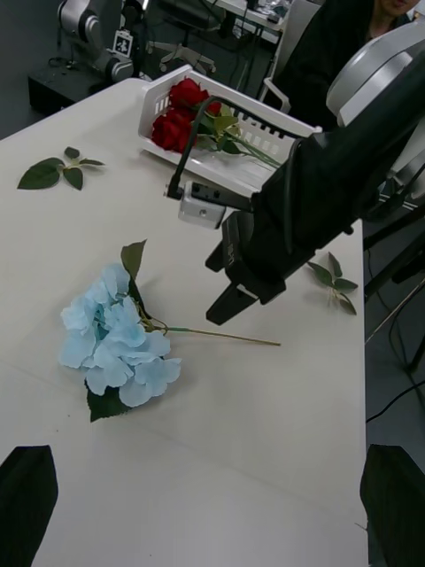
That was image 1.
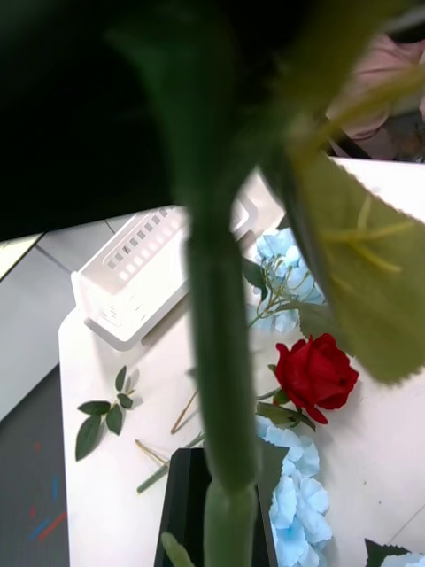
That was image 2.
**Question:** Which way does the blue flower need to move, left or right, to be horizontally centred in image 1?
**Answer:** right

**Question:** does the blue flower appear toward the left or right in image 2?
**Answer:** right

